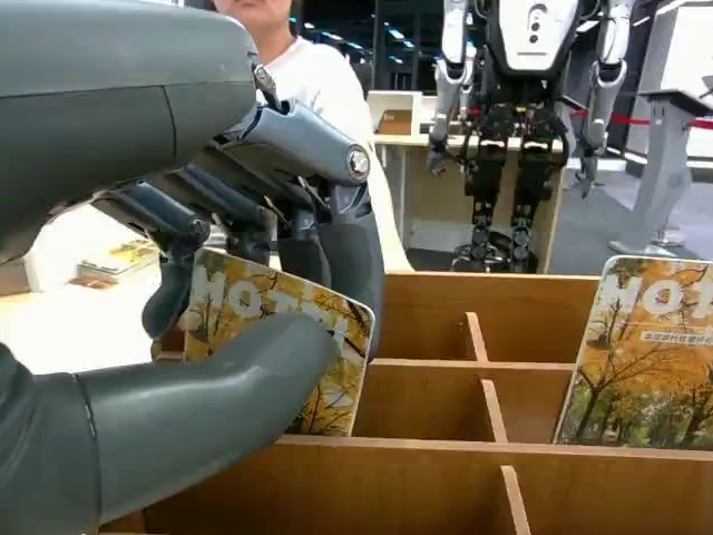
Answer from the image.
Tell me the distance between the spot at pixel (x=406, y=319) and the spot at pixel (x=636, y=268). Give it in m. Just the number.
0.083
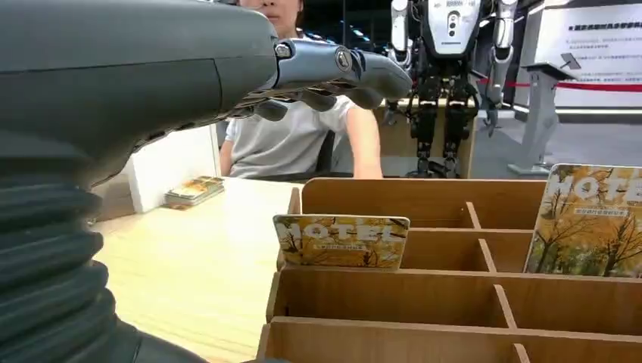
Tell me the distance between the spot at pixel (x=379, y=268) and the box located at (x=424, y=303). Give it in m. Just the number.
0.028
